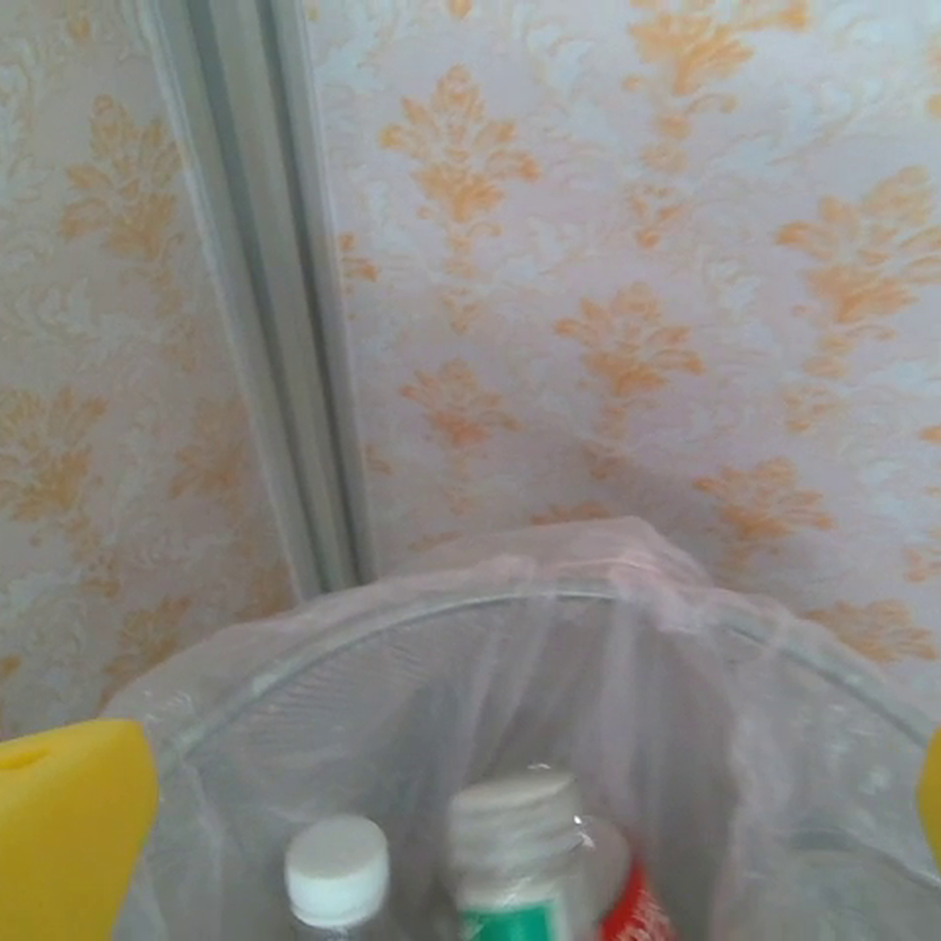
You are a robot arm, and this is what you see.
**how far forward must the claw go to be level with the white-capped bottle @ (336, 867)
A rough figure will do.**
About 0.10 metres

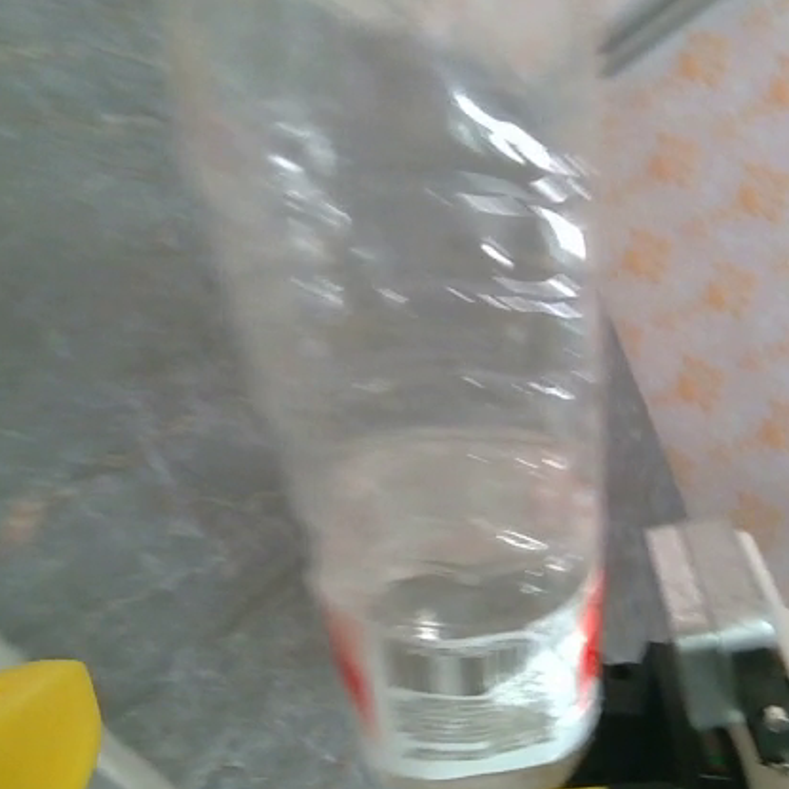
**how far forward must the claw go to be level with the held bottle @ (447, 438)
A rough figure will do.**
About 0.06 metres

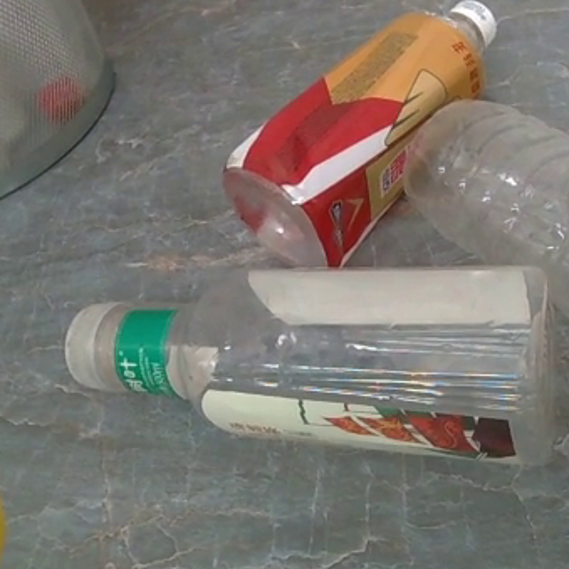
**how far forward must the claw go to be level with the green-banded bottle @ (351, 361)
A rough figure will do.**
About 0.12 metres

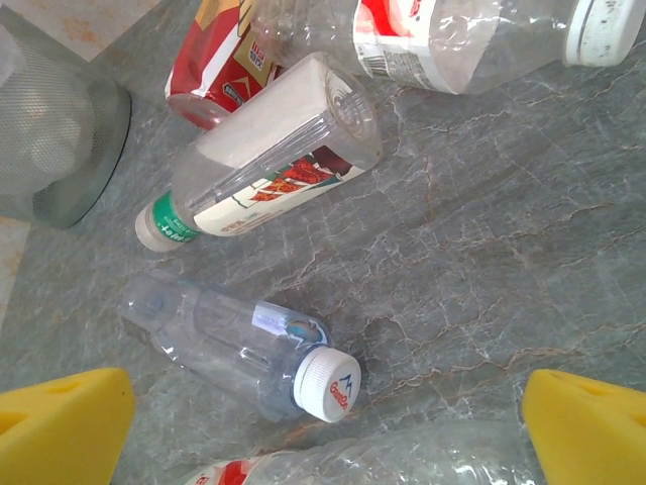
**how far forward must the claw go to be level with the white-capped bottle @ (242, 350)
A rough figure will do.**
About 0.08 metres

